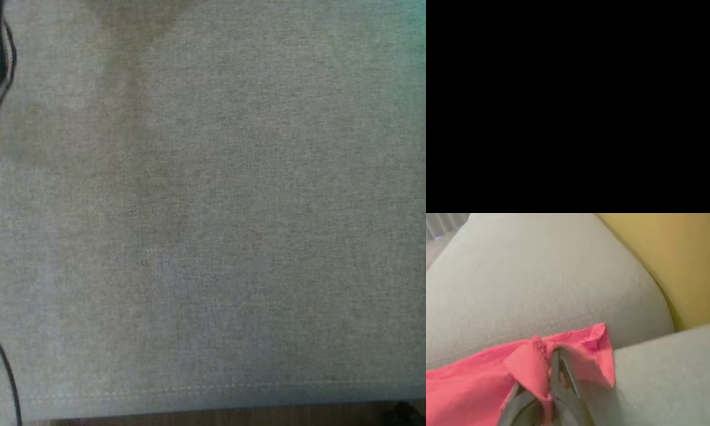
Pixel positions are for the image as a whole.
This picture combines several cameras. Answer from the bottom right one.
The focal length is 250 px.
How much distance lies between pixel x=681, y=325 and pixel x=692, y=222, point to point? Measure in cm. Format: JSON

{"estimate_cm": 16.2}

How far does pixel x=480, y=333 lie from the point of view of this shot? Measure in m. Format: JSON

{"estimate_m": 0.385}

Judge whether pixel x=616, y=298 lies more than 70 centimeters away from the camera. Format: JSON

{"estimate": false}

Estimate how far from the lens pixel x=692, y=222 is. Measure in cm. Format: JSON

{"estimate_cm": 32.6}

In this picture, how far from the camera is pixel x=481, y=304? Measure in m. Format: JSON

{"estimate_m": 0.428}

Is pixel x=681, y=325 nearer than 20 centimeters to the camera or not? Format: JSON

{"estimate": false}

